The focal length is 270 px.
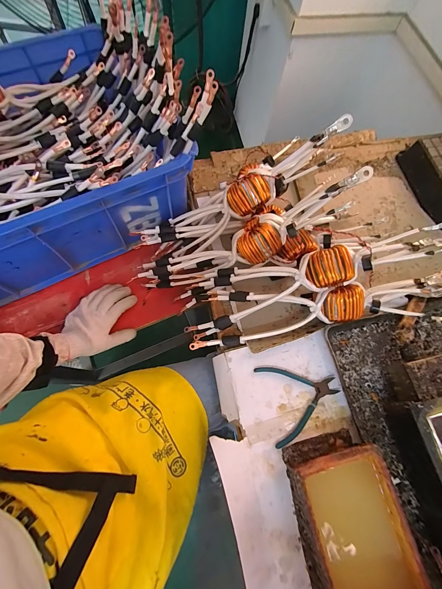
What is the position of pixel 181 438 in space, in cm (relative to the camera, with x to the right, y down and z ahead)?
(-7.0, 25.7, 47.4)

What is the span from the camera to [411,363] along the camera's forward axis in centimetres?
42.9

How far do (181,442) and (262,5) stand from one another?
1449 millimetres

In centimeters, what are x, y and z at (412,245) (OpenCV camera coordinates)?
(34.1, -8.8, 47.2)

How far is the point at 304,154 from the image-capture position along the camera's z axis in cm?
48.0

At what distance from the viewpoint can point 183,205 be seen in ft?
1.95

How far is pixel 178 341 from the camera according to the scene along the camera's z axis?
101.8cm

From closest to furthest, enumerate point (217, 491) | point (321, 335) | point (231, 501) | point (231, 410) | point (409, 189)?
1. point (231, 501)
2. point (231, 410)
3. point (321, 335)
4. point (409, 189)
5. point (217, 491)

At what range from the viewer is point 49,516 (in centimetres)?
31.5

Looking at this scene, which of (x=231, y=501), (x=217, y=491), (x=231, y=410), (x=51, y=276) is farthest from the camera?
(x=217, y=491)

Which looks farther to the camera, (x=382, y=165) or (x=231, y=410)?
(x=382, y=165)

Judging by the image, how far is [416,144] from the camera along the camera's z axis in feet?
2.17

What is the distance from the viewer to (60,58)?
0.57 metres

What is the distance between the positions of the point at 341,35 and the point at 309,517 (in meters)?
1.33

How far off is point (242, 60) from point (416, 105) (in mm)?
848

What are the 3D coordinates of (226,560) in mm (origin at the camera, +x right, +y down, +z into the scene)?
(20, 1041, 1038)

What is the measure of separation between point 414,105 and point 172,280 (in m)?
1.24

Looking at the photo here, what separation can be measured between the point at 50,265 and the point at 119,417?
32.5 centimetres

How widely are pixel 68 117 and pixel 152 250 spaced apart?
0.33m

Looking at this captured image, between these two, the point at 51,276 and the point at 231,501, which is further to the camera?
the point at 51,276

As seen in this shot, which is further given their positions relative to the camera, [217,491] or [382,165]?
[217,491]

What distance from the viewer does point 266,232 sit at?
460 mm

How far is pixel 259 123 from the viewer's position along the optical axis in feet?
5.17
